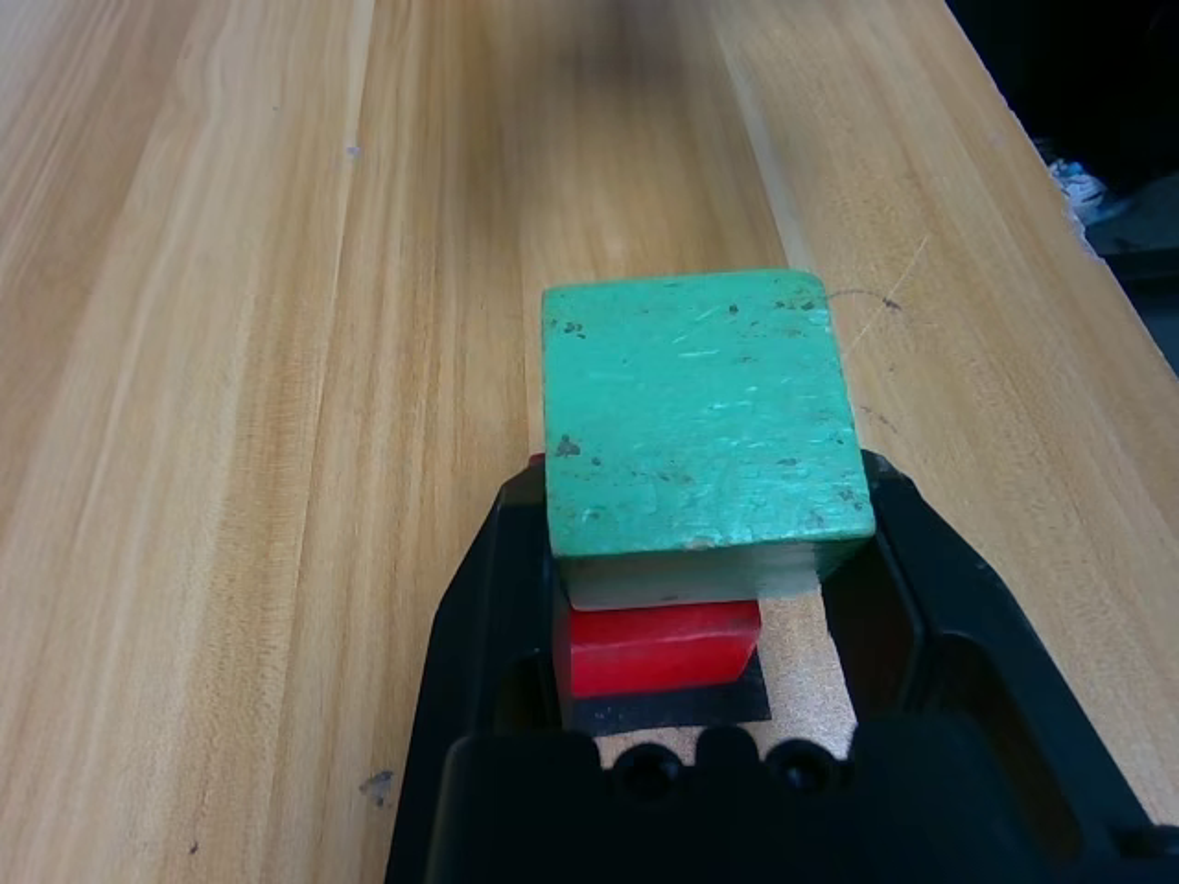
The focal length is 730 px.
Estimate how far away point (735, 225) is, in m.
0.226
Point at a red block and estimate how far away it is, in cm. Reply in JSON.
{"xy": [682, 645], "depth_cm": 12.2}
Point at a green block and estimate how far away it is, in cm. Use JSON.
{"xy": [706, 468], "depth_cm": 8.9}
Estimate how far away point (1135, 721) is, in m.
0.149
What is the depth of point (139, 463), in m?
0.193
